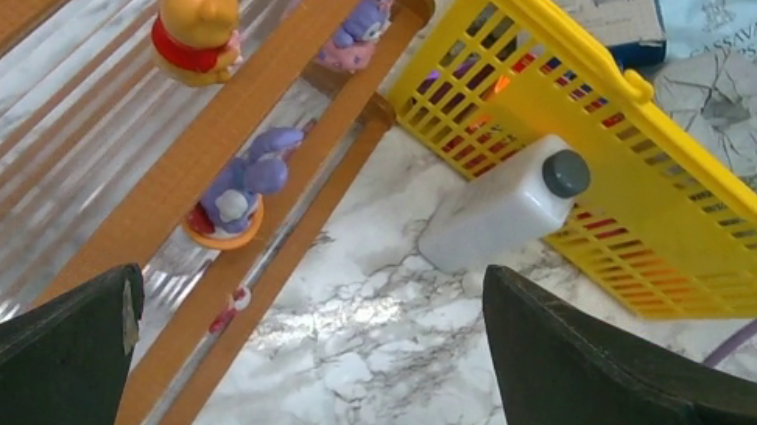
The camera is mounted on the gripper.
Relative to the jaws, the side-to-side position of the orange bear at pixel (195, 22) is 40 millimeters to the left.
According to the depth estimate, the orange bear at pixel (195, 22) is 200 millimeters from the camera.
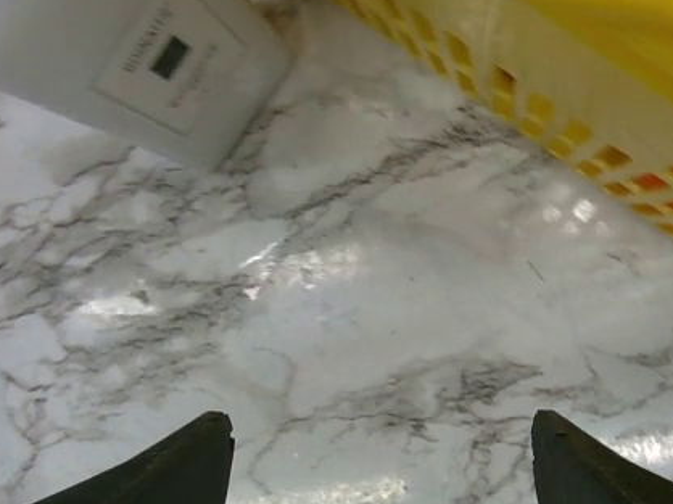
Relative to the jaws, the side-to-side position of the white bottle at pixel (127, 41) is 80 millimeters to the left.
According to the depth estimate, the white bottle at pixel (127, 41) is 197 millimeters from the camera.
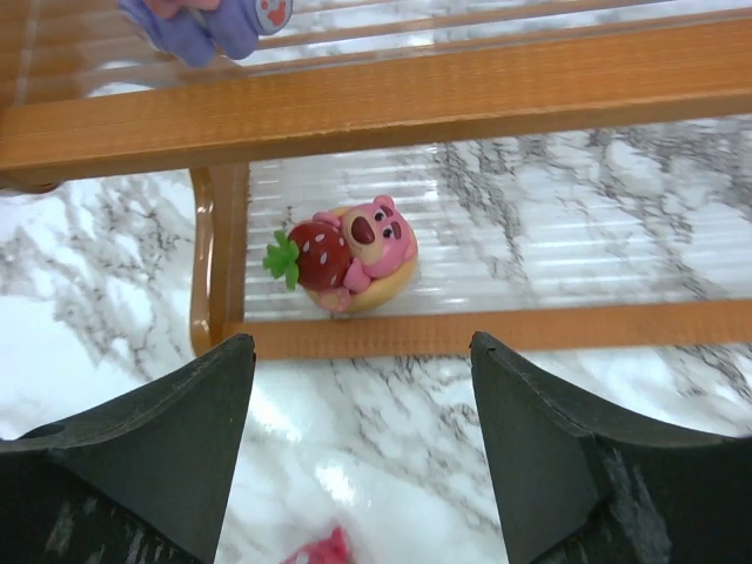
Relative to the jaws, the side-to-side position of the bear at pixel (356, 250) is 4 millimeters to the left.
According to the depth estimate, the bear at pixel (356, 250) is 210 millimeters from the camera.
